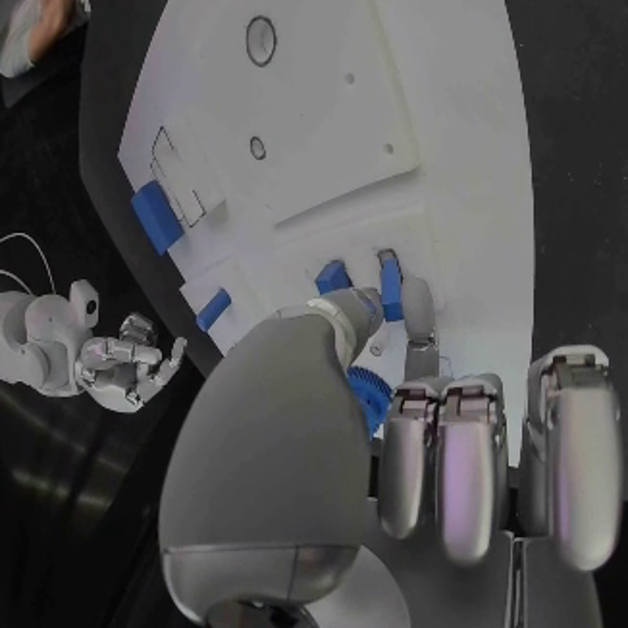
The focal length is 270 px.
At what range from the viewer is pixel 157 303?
46.5 centimetres

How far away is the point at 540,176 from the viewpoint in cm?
8.0

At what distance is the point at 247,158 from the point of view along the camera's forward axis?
0.520 feet

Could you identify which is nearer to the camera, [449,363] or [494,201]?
[494,201]

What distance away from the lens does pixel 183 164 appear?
0.184m

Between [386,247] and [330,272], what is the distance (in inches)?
1.40

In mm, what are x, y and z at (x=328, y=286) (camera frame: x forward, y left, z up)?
(153, -8, 13)

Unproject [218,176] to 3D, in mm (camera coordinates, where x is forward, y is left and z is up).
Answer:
(192, 77, 86)

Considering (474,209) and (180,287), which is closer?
(474,209)

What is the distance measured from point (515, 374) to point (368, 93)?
155 millimetres

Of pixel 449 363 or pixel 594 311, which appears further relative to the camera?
pixel 449 363

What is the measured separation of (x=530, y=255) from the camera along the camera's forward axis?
0.309 feet

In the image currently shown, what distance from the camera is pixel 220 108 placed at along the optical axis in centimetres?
15.2

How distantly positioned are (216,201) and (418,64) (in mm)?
161

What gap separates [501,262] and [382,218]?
0.210 ft

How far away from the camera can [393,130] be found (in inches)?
3.99

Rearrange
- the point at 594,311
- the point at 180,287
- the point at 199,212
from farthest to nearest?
the point at 180,287
the point at 199,212
the point at 594,311

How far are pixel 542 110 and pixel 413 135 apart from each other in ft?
0.188

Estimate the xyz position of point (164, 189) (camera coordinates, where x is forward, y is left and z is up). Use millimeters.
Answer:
(240, 154, 101)

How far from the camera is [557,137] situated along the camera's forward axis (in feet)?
0.222

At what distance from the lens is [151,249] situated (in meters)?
0.352

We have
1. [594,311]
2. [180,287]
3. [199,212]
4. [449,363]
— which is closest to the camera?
[594,311]

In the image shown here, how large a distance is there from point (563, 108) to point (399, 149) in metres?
0.074
